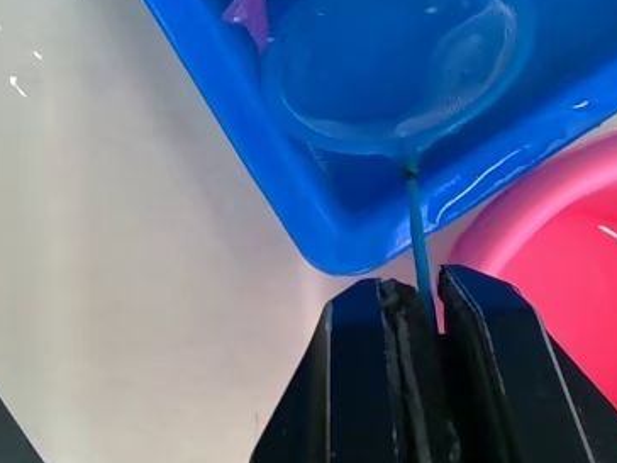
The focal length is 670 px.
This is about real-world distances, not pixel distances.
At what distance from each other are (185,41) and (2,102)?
85 millimetres

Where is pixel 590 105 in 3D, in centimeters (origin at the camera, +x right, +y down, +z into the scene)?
(6.9, -3.1, 15.8)

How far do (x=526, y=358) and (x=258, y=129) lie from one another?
0.384 feet

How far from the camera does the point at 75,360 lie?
21.9cm

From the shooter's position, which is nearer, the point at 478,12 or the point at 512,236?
the point at 512,236

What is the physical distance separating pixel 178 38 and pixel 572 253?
0.128 metres

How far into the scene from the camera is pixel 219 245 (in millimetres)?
217

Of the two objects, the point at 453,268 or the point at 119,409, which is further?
the point at 119,409

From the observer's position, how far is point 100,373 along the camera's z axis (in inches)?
8.62

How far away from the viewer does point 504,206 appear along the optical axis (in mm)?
138

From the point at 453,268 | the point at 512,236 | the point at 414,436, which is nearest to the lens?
the point at 414,436

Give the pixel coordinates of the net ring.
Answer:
(395,50)

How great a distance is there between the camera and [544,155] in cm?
15.6

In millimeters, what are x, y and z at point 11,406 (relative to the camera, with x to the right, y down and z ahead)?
(-95, 56, 218)

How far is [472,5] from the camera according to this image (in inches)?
7.73

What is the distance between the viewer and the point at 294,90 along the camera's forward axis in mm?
195

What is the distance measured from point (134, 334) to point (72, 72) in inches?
3.44

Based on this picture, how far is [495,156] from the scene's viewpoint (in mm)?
154
